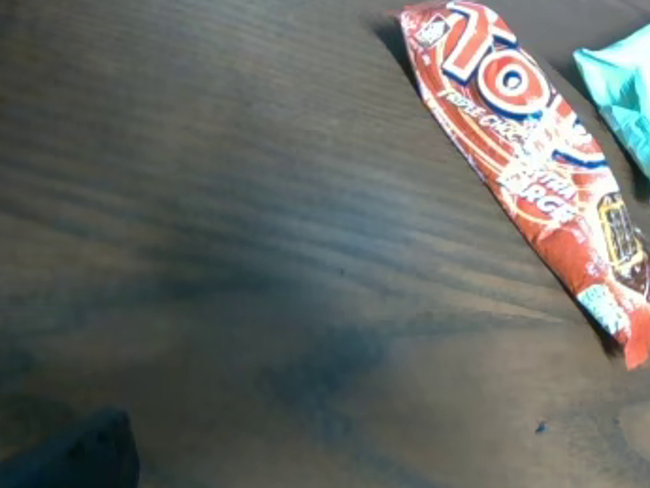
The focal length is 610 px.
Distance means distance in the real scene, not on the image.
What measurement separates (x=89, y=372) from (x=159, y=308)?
0.98 inches

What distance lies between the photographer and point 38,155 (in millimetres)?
198

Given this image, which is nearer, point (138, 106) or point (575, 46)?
point (138, 106)

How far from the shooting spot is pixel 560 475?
20.2 centimetres

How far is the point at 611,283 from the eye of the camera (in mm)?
217

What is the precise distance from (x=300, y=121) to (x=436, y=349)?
0.312ft

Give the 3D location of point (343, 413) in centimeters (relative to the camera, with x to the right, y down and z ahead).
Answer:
(0.7, 5.2, 19.2)

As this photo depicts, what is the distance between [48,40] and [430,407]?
17.3 centimetres

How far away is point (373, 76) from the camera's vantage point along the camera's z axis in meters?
0.244

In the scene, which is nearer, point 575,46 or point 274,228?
point 274,228

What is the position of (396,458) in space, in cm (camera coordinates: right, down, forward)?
(2.3, 6.7, 19.0)

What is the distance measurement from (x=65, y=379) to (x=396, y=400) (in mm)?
95

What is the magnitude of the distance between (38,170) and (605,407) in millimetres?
207

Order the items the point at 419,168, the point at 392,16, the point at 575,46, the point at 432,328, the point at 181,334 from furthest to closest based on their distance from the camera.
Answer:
the point at 575,46, the point at 392,16, the point at 419,168, the point at 432,328, the point at 181,334

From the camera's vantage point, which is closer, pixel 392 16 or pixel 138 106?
pixel 138 106

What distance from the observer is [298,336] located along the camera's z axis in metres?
0.197

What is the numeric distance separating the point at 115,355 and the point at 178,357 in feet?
0.054

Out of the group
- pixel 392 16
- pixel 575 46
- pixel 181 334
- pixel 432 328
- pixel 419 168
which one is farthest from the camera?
pixel 575 46

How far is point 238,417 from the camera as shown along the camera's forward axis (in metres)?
0.184

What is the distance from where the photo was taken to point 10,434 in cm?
16.9

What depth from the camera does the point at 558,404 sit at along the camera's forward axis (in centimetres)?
21.1

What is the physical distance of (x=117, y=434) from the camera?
0.322 feet

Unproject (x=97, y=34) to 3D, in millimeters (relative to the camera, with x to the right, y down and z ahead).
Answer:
(-76, -71, 218)
